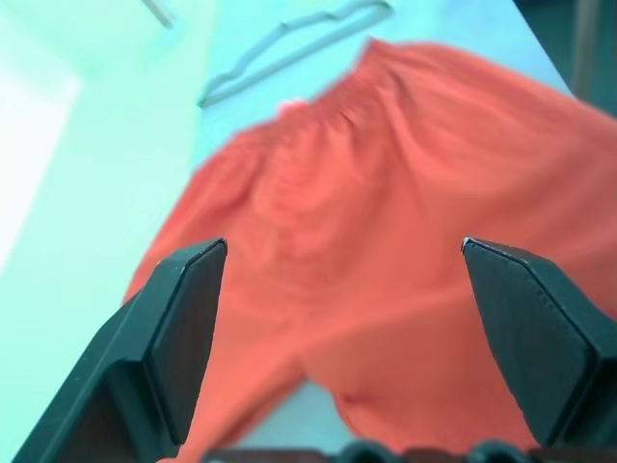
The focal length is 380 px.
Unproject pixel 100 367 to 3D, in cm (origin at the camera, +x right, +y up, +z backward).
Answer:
(-3.4, -2.2, -6.1)

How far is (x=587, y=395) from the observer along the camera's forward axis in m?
0.06

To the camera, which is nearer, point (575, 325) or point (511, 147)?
point (575, 325)

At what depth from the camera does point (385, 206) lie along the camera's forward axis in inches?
11.22

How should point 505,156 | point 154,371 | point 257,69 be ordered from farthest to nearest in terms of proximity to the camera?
point 257,69
point 505,156
point 154,371

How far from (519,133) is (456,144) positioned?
41mm

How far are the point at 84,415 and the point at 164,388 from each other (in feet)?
0.04

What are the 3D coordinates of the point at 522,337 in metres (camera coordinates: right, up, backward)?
(0.045, -0.022, -0.079)

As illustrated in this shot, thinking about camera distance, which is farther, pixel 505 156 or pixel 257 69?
pixel 257 69

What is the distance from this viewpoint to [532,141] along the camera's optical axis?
9.73 inches

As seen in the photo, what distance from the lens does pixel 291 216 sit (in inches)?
12.27

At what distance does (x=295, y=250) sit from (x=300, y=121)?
0.438ft

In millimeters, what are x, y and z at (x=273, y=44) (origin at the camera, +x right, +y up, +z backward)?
(-50, 271, -542)

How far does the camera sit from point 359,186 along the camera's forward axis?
0.986ft

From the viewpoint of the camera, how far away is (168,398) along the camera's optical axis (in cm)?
6.8

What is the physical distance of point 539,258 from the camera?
8.3 centimetres

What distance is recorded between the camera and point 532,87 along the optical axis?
0.27 meters

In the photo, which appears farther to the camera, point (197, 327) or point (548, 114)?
point (548, 114)

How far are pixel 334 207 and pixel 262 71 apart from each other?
30.5cm

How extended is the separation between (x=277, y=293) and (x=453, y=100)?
20.7cm

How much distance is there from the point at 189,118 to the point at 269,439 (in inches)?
18.10

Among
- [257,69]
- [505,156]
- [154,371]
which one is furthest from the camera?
[257,69]

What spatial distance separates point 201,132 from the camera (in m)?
0.53
